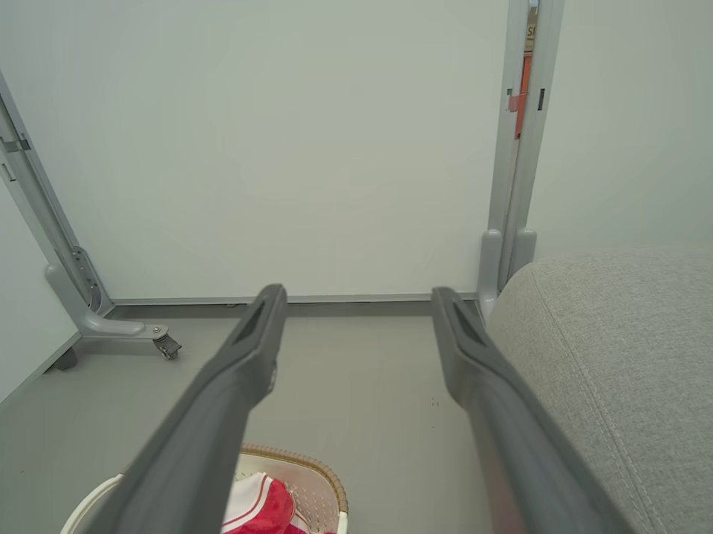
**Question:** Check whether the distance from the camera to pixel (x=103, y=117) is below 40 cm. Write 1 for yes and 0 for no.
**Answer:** 0

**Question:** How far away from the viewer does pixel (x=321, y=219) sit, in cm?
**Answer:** About 77.4 cm.

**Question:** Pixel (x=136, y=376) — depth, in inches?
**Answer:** 31.3 in, roughly.

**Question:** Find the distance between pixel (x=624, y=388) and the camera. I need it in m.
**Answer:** It's 0.278 m away.

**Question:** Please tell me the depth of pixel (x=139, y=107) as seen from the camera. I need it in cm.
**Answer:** Somewhere near 68.4 cm.

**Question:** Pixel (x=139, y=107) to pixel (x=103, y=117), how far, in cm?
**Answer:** About 8.4 cm.

